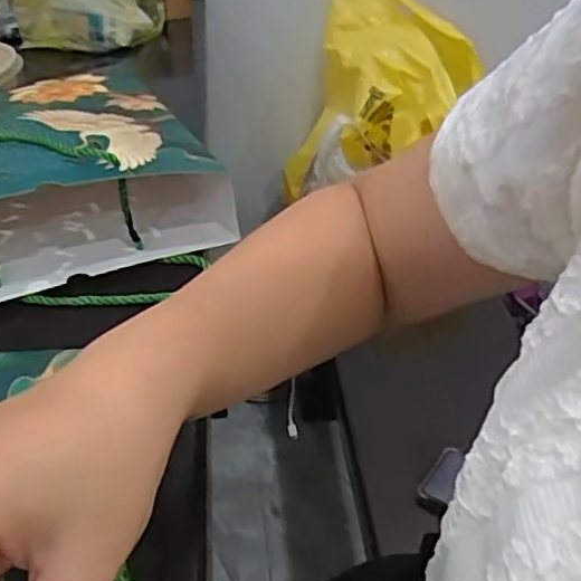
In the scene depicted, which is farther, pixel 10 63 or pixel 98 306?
pixel 10 63

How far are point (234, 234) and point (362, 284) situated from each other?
0.596 feet

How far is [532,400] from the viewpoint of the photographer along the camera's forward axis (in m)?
0.264

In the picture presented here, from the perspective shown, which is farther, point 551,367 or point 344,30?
point 344,30

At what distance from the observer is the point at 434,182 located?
32.8 cm

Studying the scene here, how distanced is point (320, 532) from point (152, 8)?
2.745 ft

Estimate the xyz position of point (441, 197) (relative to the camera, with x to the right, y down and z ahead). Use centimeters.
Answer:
(6.6, -4.1, 32.4)

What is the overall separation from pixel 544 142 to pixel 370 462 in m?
0.561

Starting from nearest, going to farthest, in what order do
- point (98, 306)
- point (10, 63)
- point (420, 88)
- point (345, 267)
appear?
point (345, 267) → point (98, 306) → point (10, 63) → point (420, 88)

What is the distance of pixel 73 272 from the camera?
0.476 m

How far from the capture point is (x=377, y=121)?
1042 mm

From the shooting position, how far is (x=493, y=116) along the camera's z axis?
0.299m

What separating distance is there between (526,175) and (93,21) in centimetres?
75.2

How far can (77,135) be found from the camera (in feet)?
1.632

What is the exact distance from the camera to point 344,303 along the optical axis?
0.360 metres

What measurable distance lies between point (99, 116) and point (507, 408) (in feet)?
1.271

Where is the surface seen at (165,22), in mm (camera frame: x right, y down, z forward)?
(-174, -363, 961)

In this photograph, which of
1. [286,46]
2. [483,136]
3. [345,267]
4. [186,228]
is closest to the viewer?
[483,136]

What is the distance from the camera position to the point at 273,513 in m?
1.189

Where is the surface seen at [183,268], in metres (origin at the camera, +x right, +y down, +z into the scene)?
(-0.077, -0.015, 0.492)

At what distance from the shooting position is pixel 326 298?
0.345 meters

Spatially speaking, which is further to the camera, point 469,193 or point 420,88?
point 420,88

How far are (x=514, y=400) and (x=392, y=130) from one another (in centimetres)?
83.6
